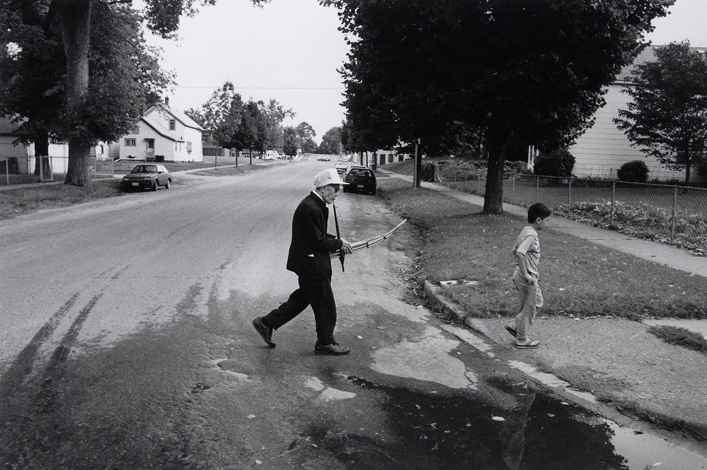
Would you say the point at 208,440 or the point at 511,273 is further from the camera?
the point at 511,273

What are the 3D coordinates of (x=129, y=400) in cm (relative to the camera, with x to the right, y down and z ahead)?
(-177, 130, 447)

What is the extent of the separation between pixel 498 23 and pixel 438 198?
10.9 meters

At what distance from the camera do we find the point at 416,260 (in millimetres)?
11492

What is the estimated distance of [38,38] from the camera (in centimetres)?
2797

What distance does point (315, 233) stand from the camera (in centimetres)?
548

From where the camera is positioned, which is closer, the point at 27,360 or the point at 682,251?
the point at 27,360

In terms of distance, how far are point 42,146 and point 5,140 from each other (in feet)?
30.4

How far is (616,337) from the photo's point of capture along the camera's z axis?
21.1 ft

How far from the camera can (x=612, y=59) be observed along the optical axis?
14.3m

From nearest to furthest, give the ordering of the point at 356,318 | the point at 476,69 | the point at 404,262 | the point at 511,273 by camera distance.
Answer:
the point at 356,318, the point at 511,273, the point at 404,262, the point at 476,69

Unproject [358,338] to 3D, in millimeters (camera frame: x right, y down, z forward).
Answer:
(58, 1160, 6375)

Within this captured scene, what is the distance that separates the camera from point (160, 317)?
6758 mm

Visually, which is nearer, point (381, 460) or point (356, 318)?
point (381, 460)

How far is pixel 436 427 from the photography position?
14.0 feet

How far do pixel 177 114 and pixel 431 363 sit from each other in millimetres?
75283

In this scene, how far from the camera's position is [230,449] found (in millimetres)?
3789

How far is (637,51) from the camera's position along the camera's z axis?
14.6m

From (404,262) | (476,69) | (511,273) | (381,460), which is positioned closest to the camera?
(381,460)

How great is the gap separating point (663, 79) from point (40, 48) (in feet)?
97.4

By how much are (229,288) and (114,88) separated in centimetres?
1973

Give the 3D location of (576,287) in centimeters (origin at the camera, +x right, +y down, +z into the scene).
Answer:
(326, 76, 828)

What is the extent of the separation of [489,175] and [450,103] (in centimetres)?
329
